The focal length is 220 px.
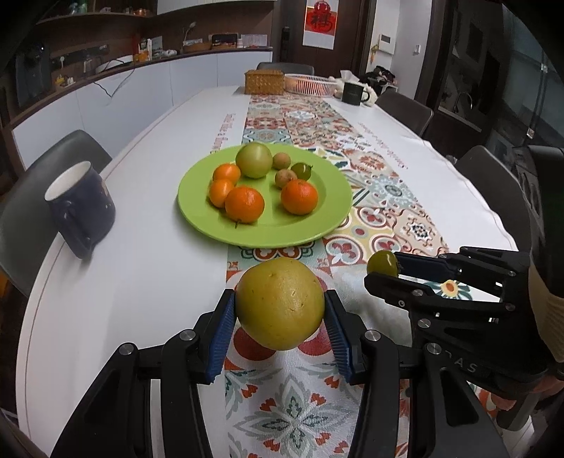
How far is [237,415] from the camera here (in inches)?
4.53

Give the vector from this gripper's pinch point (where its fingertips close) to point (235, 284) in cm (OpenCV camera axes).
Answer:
(-4.0, 0.6, 5.9)

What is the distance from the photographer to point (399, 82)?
1.474 m

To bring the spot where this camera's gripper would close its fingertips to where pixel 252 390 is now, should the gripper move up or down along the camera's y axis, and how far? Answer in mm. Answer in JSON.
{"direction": "down", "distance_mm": 76}

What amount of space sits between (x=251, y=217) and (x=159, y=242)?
0.108 metres

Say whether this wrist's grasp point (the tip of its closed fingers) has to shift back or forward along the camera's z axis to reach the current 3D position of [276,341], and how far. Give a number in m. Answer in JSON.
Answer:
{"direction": "back", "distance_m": 0.031}

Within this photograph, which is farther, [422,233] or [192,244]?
[422,233]

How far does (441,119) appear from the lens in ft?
4.641

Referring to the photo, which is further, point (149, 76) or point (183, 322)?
point (149, 76)

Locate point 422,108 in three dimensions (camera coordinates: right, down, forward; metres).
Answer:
(0.559, -0.514, 0.597)

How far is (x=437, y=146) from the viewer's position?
164.3cm

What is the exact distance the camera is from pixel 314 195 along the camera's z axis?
0.235 m

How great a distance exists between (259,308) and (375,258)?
10.4 cm

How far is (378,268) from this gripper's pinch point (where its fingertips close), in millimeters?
81

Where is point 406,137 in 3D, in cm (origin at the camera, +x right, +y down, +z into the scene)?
(40.0, -32.0, 54.4)

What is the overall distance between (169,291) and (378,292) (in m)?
0.178

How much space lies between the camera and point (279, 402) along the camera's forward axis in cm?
12.5

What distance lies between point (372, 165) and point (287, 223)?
0.244 meters

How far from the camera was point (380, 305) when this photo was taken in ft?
0.597

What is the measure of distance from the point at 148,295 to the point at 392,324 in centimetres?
22.9

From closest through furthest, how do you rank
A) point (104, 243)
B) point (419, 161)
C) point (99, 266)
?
point (99, 266) < point (104, 243) < point (419, 161)

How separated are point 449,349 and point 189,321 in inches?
7.12

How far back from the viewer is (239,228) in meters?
0.213

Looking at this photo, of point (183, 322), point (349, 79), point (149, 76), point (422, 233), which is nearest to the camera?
point (183, 322)

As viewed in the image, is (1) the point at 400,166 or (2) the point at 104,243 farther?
(1) the point at 400,166

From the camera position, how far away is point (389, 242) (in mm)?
236

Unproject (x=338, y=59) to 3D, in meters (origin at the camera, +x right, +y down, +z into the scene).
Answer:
(0.627, -1.931, 1.654)
